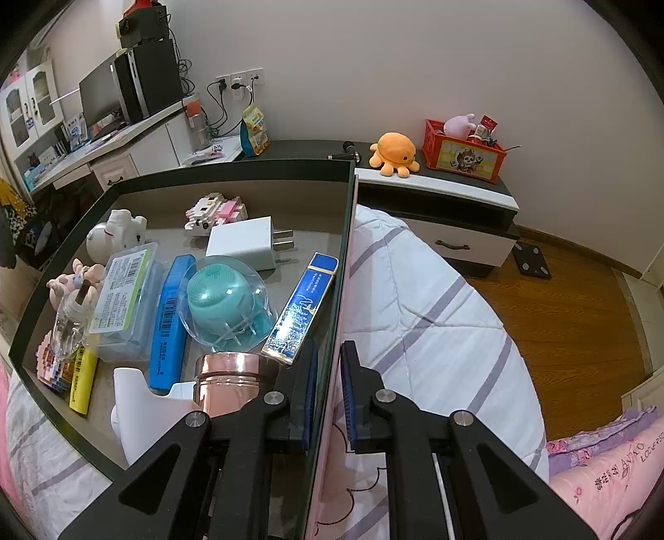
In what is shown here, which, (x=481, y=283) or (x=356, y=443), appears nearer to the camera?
(x=356, y=443)

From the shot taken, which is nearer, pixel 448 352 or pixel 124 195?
pixel 448 352

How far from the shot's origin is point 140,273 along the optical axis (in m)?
0.15

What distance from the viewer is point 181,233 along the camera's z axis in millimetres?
218

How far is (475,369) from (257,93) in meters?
1.27

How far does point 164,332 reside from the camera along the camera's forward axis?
138mm

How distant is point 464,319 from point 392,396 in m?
0.11

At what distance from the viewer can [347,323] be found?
0.16 m

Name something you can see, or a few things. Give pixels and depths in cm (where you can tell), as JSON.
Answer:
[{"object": "blue flat pack", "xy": [170, 320], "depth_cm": 14.3}, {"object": "white charger plug", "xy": [245, 241], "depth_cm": 17.2}, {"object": "red crate", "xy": [463, 152], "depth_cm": 80.0}, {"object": "clear dome", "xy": [222, 297]}, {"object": "copper-coloured cap", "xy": [233, 386], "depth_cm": 9.5}]

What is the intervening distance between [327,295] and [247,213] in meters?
0.12

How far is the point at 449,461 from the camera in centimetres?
5.4

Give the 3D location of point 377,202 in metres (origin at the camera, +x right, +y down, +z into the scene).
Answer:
(0.186, -0.303, 0.896)

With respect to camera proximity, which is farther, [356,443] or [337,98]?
[337,98]

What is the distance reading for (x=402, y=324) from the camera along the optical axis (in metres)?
0.16

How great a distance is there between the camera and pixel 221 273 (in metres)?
0.15

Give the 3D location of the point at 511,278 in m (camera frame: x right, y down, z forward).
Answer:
(0.930, -0.033, 1.047)

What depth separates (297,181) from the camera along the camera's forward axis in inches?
7.71

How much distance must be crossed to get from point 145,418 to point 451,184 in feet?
3.36
